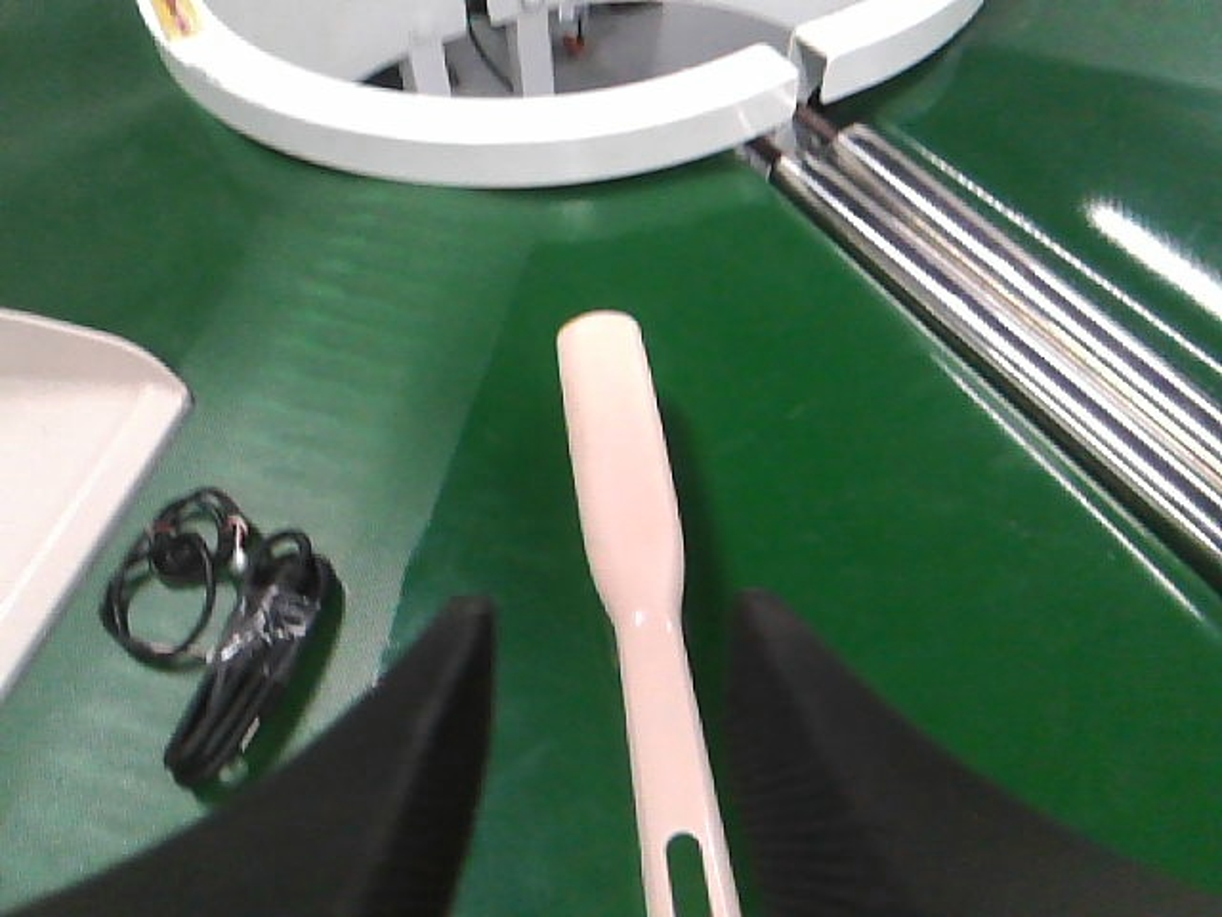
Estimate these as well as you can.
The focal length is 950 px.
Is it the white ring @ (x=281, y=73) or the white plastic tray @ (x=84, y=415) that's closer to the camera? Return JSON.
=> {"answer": "white plastic tray"}
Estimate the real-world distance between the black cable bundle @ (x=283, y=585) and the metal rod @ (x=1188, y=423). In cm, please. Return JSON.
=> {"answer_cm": 41.2}
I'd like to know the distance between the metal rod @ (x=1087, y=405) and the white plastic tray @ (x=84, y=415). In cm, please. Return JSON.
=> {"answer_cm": 47.9}
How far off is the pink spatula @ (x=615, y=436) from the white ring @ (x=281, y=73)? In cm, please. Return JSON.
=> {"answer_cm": 34.8}
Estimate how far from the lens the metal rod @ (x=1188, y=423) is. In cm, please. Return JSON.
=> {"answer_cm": 44.8}
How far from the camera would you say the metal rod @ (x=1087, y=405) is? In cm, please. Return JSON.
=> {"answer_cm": 45.4}
